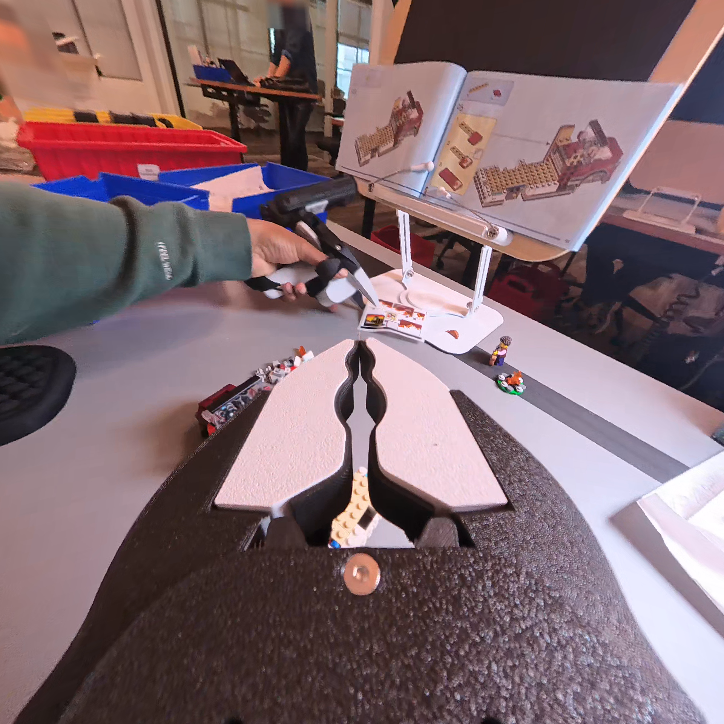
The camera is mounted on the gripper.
Is the surface at [213, 187] more in the foreground than the surface at [634, 308]? (yes/no)
yes
Is the surface at [155, 214] more in the foreground than the surface at [65, 171]? (yes/no)
yes
Is the surface at [137, 457] more in the foreground than the surface at [425, 17]? (yes/no)
yes
distance camera the surface at [339, 499]
Tell me briefly.
Estimated at 7.3 cm.
Estimate, in the real 3D scene, the distance from the surface at [65, 171] to the surface at [339, 499]. Tell me briefly.
About 89.6 cm, straight-line.
